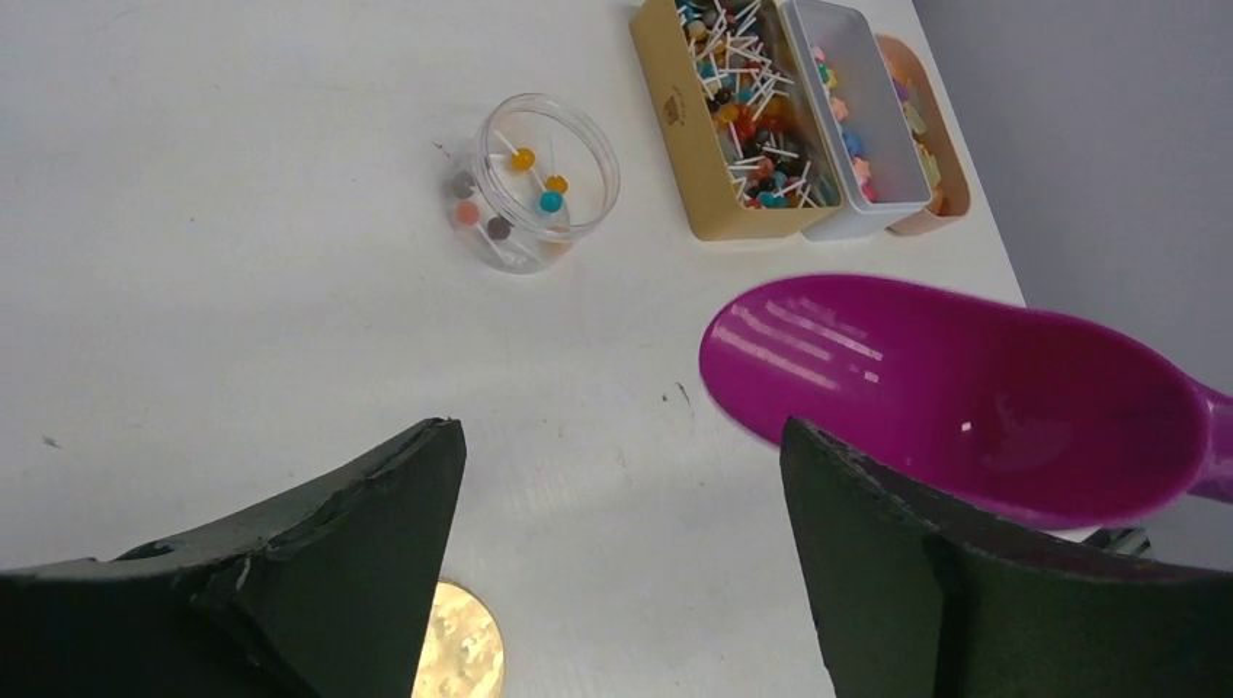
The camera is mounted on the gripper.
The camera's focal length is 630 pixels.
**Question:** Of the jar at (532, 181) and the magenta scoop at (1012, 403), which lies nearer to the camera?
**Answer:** the magenta scoop

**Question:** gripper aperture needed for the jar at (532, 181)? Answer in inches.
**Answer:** 4.0 inches

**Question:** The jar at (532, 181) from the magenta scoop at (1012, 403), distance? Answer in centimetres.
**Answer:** 29.8 centimetres

